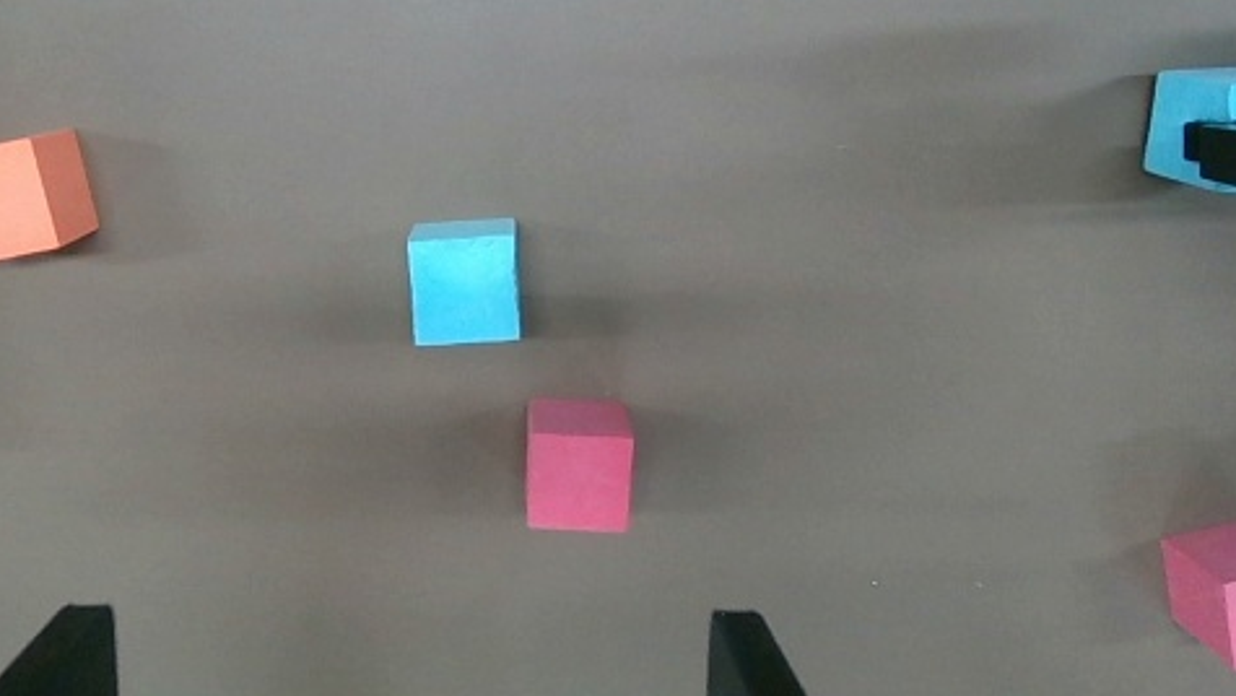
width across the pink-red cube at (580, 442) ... 59 mm.
